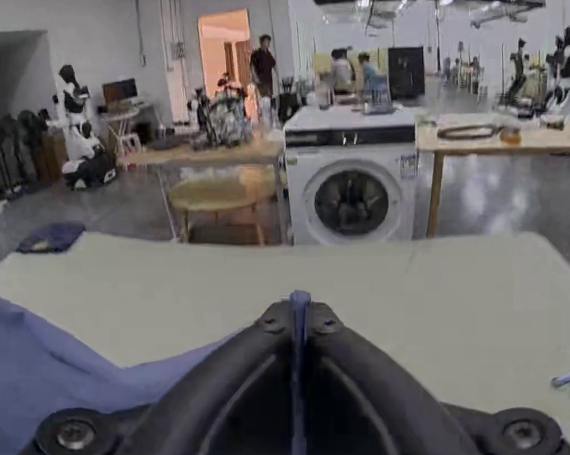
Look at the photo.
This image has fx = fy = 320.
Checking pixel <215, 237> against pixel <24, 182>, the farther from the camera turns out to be pixel <24, 182>.
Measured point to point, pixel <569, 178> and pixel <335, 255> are three hundred fourteen centimetres apart.
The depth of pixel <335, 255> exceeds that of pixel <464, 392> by forty-seven centimetres.
